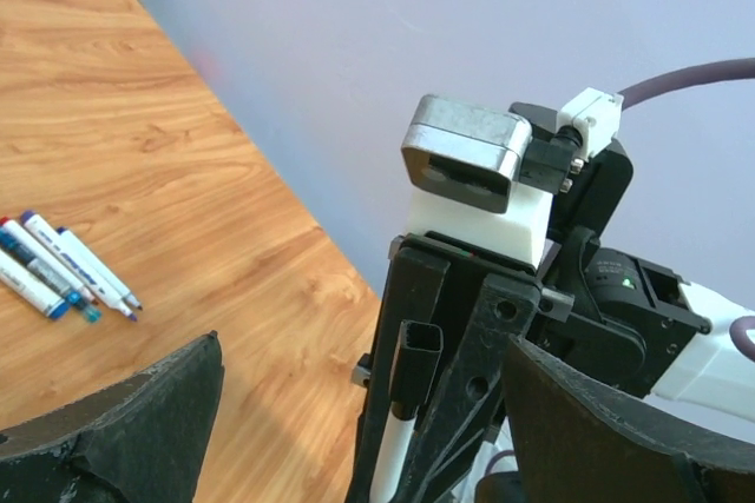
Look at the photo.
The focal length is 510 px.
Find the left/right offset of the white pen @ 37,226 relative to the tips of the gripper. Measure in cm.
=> 24.3 to the left
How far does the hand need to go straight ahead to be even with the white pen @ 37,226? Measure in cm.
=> 18.8
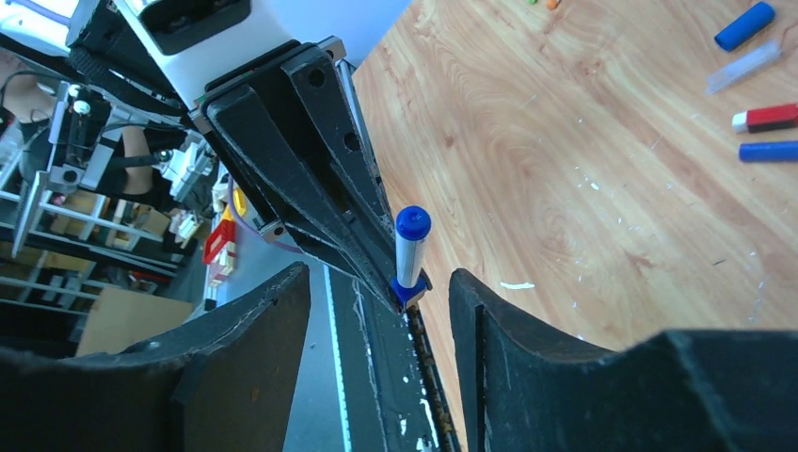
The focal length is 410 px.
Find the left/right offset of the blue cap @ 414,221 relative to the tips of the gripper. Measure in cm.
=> 1.2 to the right
